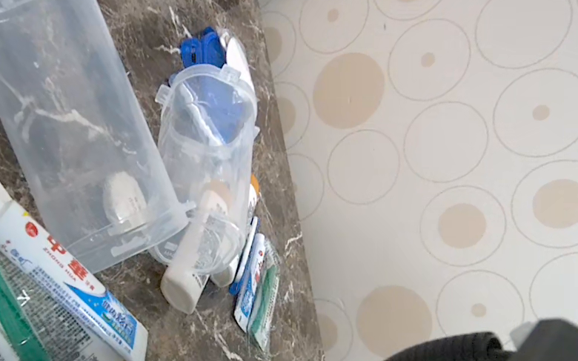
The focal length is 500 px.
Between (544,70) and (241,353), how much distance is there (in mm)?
546

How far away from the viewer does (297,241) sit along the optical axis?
0.734 m

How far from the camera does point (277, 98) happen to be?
0.870m

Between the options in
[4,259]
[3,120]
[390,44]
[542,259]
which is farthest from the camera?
[390,44]

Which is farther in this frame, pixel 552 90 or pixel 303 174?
pixel 303 174

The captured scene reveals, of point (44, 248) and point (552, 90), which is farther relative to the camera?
point (552, 90)

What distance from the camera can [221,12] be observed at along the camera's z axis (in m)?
0.650

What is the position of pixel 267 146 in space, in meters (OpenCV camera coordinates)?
(-0.035, -0.040, 0.703)

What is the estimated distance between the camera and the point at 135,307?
32.9cm

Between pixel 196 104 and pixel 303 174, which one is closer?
pixel 196 104

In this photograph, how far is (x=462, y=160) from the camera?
782mm

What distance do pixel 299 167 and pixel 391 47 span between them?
0.205m

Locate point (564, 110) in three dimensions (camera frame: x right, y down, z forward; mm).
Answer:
(337, -73, 758)

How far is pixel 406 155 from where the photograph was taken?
0.803 m

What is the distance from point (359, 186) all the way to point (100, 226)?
0.607 meters

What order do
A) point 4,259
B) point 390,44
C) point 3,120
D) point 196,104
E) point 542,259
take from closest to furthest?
point 4,259 → point 3,120 → point 196,104 → point 542,259 → point 390,44

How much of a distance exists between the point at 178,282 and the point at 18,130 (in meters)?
0.162

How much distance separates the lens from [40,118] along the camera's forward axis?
0.244 meters

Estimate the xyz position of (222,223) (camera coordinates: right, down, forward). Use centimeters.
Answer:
(-5.8, 3.5, 42.1)

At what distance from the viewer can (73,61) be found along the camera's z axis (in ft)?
0.804

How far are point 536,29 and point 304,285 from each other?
429mm

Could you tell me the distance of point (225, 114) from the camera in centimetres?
41.6

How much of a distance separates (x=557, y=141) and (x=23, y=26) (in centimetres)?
69.4
